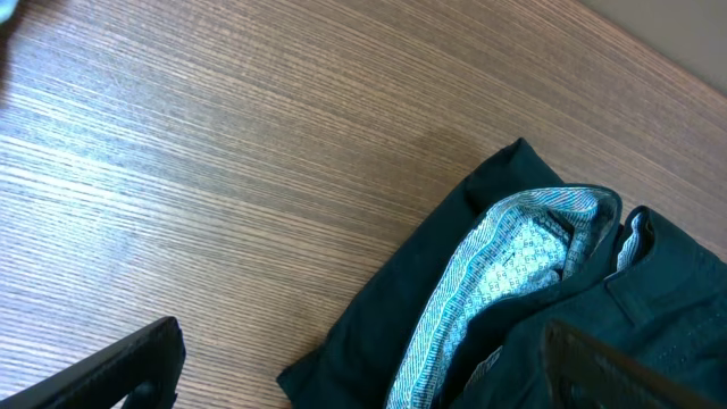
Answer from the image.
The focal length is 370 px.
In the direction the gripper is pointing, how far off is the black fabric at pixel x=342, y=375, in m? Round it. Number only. 0.08
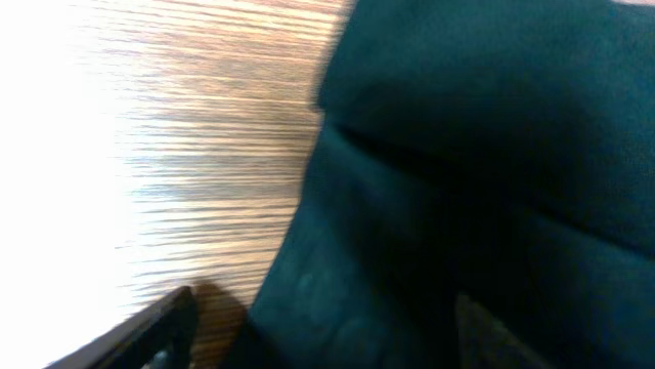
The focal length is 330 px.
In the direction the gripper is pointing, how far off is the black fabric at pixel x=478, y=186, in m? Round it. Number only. 0.03
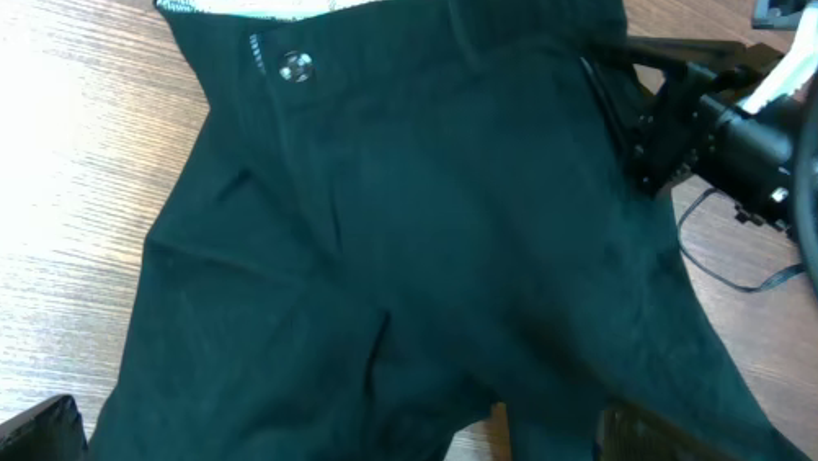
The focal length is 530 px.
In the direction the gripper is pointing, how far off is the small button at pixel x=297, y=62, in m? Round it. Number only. 0.23
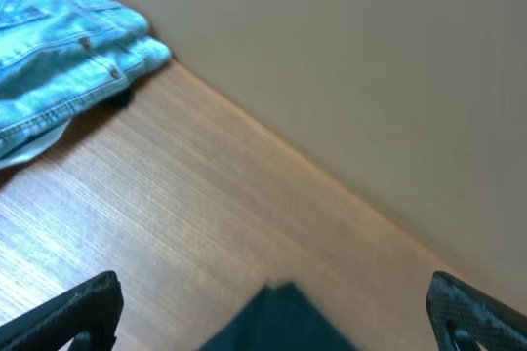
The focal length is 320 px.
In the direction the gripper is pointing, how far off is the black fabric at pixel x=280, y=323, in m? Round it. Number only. 0.11
